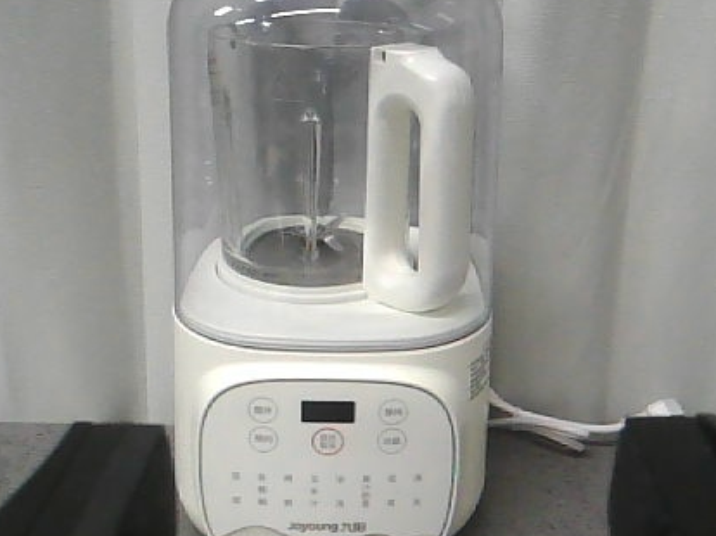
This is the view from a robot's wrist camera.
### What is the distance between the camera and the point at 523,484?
62.7 cm.

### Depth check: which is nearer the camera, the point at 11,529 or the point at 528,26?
The point at 11,529.

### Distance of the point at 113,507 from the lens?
9.1 cm.

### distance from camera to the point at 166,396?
69.5 cm.

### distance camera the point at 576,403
69.3 cm.

